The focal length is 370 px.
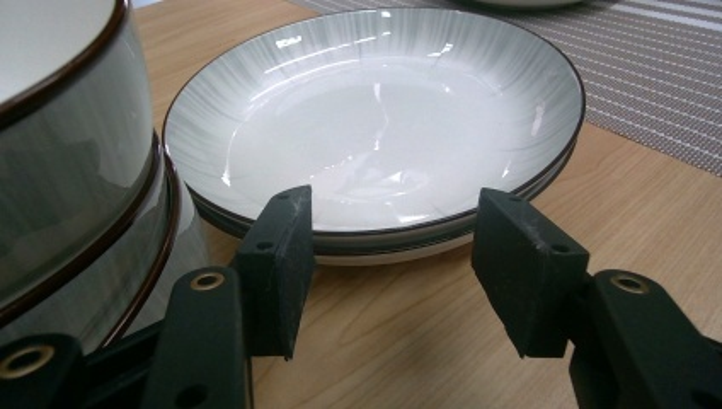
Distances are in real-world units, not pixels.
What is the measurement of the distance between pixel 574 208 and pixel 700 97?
0.119m

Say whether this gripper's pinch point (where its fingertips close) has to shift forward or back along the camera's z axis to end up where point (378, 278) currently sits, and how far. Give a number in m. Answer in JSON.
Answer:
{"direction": "forward", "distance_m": 0.028}

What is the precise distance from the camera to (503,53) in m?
0.194

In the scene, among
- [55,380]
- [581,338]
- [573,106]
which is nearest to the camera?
[55,380]

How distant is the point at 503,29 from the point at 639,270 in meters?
0.134

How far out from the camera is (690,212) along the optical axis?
0.147 m

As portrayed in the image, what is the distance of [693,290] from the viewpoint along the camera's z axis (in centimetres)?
12.5

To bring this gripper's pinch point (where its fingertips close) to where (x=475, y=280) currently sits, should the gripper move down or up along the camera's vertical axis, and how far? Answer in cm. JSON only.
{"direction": "down", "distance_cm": 2.0}

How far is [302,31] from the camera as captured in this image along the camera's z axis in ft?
0.736

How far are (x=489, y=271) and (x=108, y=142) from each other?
8.3 cm

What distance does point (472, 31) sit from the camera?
20.6 cm

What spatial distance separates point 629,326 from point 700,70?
0.806 ft

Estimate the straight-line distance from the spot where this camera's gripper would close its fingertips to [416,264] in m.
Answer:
0.036

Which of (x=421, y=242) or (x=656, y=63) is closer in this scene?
(x=421, y=242)

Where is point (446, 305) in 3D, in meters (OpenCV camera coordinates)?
(0.030, 0.035, 0.131)

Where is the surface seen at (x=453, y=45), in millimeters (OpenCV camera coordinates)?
(53, -93, 213)

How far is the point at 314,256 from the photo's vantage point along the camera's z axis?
0.367 feet

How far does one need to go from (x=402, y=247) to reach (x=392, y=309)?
32 millimetres

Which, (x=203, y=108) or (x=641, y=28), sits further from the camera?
(x=641, y=28)

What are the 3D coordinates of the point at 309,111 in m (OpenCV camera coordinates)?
(-0.029, -0.052, 0.206)

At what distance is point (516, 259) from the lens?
0.256 ft

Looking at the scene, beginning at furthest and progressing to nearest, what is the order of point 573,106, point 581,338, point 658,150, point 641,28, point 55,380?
point 641,28 > point 658,150 > point 573,106 > point 581,338 > point 55,380

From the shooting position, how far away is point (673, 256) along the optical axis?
0.135 m

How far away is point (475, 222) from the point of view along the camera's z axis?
102 millimetres

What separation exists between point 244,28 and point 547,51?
0.275 meters

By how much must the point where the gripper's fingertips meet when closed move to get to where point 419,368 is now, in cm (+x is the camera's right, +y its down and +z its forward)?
(0.9, 4.4, 0.3)

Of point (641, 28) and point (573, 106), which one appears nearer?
point (573, 106)
